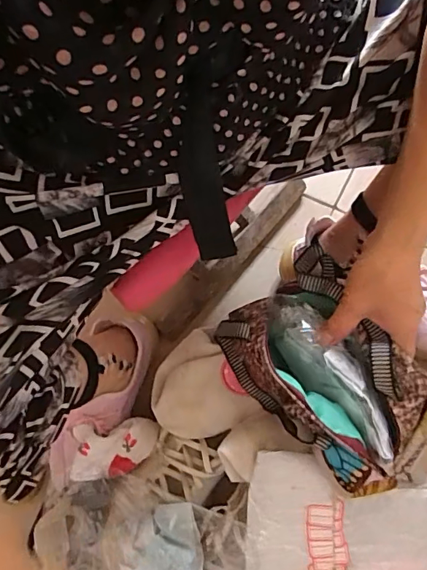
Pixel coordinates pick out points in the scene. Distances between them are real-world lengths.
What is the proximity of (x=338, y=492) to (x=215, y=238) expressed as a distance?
0.246m

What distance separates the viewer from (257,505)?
0.420 metres

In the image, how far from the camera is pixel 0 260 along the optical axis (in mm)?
305

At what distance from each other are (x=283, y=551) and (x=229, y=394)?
140mm

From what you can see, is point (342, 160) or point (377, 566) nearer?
point (342, 160)

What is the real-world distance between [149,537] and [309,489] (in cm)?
15.8

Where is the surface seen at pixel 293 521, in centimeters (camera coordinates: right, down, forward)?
(7.0, 20.7, 41.7)

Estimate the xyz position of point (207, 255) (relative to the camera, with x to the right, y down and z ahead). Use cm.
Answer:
(-0.5, -2.6, 41.7)

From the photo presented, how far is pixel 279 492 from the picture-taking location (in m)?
0.414

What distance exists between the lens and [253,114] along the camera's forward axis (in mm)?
328

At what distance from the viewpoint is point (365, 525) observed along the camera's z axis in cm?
41.9

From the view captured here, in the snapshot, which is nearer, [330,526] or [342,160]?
[342,160]

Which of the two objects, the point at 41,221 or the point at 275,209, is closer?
the point at 41,221

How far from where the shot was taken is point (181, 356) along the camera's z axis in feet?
1.584

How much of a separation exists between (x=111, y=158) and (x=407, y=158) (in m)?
0.211

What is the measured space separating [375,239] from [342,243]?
16.2cm

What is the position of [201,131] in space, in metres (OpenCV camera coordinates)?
(-0.008, -0.102, 0.312)

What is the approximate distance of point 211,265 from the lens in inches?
23.53

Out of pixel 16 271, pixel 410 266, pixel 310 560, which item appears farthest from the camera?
pixel 310 560

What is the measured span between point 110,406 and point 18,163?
0.290m

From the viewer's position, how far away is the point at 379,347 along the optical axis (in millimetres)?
368

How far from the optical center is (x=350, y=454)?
378mm

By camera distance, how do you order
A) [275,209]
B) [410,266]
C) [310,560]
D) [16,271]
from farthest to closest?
[275,209], [310,560], [410,266], [16,271]
